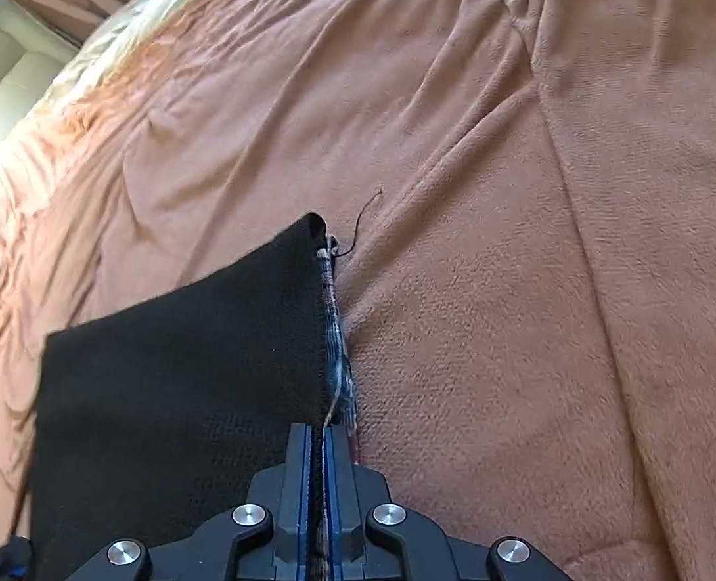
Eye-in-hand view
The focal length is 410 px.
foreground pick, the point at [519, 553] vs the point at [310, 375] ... The point at [519, 553]
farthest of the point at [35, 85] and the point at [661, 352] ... The point at [35, 85]
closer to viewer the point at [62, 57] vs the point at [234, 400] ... The point at [234, 400]
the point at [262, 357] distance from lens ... 14.4cm
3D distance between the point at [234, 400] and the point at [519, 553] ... 11.0cm
